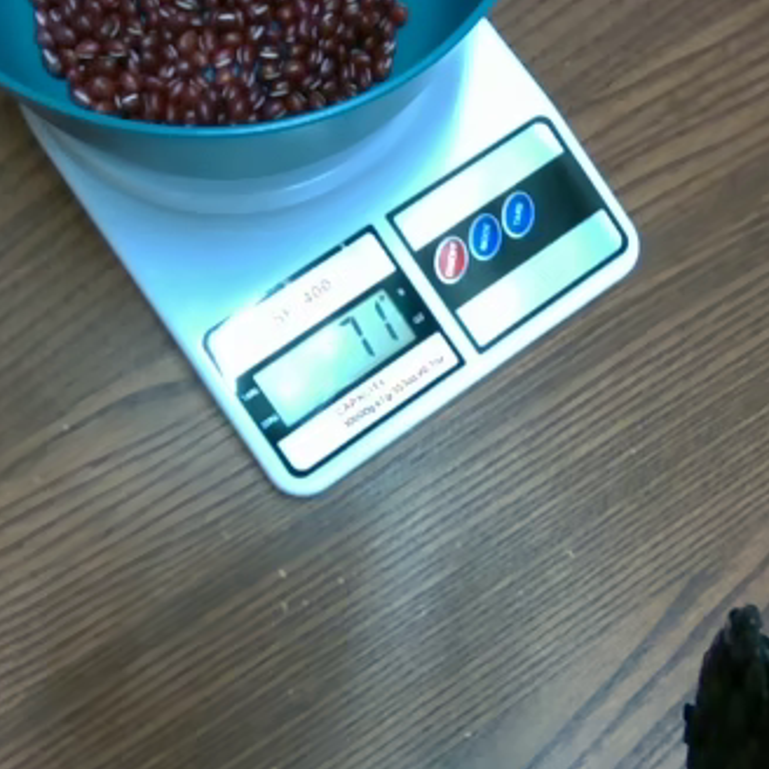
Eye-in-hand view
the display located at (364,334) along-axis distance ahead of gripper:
16 centimeters.
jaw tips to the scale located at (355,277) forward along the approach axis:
17 centimeters.
